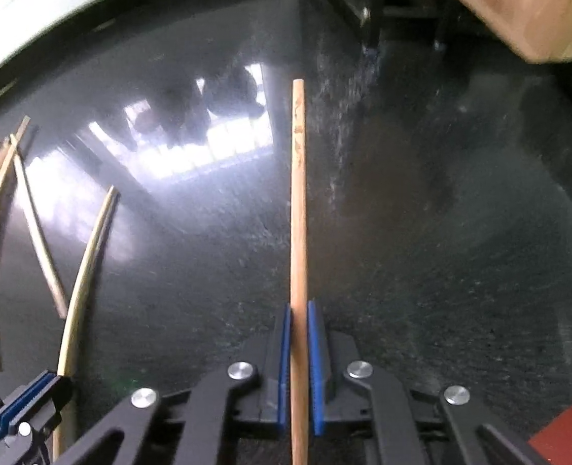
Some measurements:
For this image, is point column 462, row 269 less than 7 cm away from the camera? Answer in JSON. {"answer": false}
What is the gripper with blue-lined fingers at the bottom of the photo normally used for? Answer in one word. Grasping
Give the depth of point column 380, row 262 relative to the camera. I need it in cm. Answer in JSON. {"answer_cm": 15.3}
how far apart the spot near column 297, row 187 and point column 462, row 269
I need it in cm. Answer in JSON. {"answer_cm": 9.8}
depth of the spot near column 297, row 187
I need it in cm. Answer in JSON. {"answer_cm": 13.9}
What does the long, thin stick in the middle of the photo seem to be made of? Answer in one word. Wood
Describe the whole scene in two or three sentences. A long, thin, light brown stick runs up the middle of the view, between the blue-lined fingers of a black gripper at the bottom. More thin sticks are at the left, over a shiny black surface that reflects bright light. Parts of other objects show at the edges, including something white at the top left, something light orange-brown at the top right and something red at the bottom right.
